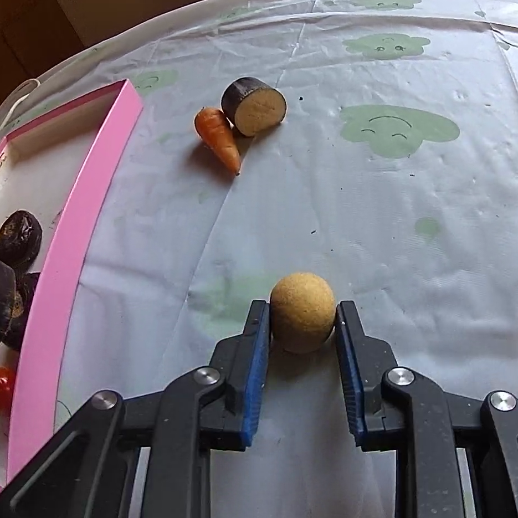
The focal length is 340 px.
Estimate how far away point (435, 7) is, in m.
0.26
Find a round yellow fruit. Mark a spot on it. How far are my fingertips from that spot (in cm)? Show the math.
Where the fingertips would meet: at (303, 315), depth ≈ 12.9 cm
Round yellow fruit: at (302, 298), depth ≈ 11.1 cm
Ahead = object depth − fingertip depth = 11.1 − 12.9 = -1.8 cm
Right of the fingertips ≈ -0.1 cm
Down from the fingertips ≈ -1.1 cm
Straight-line distance = √(ahead² + right² + down²) = √((-1.8)² + (-0.1)² + (-1.1)²) = 2.1 cm
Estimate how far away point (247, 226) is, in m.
0.17
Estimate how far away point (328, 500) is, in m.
0.09
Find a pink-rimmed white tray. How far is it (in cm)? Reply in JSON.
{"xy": [52, 168], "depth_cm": 24.1}
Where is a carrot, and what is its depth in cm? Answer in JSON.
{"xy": [209, 123], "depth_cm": 19.3}
